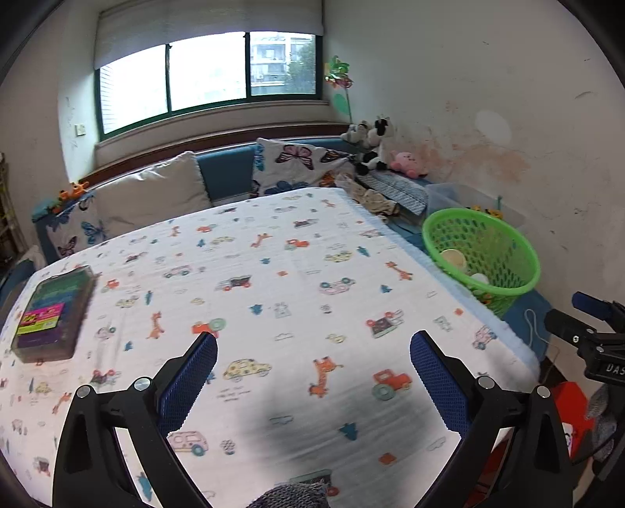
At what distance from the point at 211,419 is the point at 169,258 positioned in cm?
32.4

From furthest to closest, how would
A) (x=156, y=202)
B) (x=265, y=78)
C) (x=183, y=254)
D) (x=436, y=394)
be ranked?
(x=265, y=78), (x=156, y=202), (x=183, y=254), (x=436, y=394)

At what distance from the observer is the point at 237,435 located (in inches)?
6.89

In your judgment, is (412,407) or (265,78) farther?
(265,78)

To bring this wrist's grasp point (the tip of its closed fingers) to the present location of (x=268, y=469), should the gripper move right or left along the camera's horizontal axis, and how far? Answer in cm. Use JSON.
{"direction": "left", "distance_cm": 3.7}

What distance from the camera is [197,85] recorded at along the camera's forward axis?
140.9 centimetres

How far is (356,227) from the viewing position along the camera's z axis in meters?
0.484

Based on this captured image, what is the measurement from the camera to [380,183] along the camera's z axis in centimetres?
126.5

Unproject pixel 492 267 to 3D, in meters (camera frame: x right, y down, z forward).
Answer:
(0.447, 0.005, 0.472)

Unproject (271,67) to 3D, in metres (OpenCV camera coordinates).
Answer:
(-0.351, -1.741, 1.551)

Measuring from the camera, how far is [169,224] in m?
0.521

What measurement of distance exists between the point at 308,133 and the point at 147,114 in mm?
1389

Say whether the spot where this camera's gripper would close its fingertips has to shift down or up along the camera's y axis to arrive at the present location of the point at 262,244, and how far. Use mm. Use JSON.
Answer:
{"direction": "up", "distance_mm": 75}

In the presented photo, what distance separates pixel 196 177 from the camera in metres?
1.062

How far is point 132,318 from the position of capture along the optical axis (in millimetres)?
283

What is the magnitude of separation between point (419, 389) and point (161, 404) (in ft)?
0.779

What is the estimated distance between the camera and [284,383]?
0.224m

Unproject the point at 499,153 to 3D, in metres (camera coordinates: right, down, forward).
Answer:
(0.830, -0.498, 0.734)

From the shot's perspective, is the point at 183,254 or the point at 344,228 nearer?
the point at 183,254

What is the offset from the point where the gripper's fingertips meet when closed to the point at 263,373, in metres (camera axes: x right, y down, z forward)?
(-0.050, 0.079, 0.102)

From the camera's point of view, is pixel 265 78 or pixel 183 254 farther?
pixel 265 78

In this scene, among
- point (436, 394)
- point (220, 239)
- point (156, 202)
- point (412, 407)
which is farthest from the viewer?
point (156, 202)

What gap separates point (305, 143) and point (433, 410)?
1429 millimetres

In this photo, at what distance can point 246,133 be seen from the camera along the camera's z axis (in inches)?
53.91

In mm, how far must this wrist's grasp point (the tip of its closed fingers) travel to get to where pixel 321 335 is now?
150

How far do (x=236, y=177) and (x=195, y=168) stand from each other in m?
0.235

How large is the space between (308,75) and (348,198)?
1.928 metres
